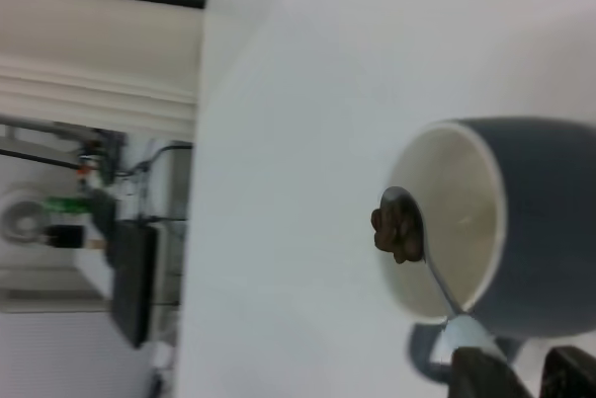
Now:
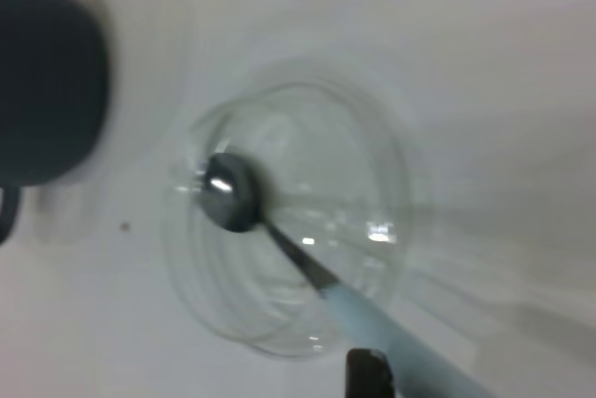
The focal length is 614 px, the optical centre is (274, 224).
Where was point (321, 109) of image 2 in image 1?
out of view
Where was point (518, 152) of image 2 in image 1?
out of view
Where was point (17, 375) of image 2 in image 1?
out of view
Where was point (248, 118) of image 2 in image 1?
out of view
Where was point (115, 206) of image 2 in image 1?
out of view
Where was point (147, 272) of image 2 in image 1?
out of view
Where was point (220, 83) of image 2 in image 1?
out of view
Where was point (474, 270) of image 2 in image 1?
out of view
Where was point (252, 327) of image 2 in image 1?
out of view
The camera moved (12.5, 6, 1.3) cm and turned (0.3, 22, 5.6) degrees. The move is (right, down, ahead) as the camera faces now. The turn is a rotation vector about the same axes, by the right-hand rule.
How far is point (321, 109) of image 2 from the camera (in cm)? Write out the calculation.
Match in image 1: out of view, so can't triangulate
Depth by eye: about 19.0 cm
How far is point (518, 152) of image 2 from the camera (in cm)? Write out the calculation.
Match in image 1: out of view, so can't triangulate
Depth by eye: about 14.9 cm
